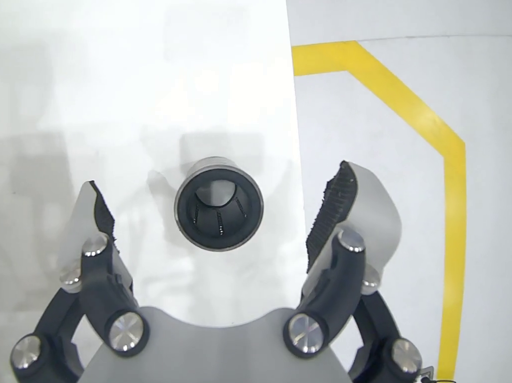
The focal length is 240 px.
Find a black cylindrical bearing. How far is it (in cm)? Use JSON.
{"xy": [218, 199], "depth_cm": 19.3}
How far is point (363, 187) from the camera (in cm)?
8.8
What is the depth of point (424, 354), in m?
0.866
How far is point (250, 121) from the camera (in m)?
0.194
